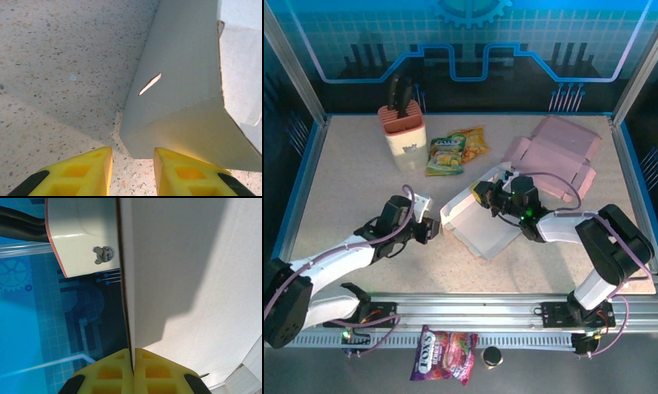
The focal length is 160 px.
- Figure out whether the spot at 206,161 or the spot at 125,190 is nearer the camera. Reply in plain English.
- The spot at 206,161 is in front.
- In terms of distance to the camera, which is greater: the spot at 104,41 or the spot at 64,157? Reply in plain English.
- The spot at 104,41 is deeper.
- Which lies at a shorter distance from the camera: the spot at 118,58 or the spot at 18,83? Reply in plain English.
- That's the spot at 18,83.
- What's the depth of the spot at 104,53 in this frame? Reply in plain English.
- Around 19.1 cm.
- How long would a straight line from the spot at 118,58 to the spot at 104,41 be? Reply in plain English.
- About 2.7 cm apart.
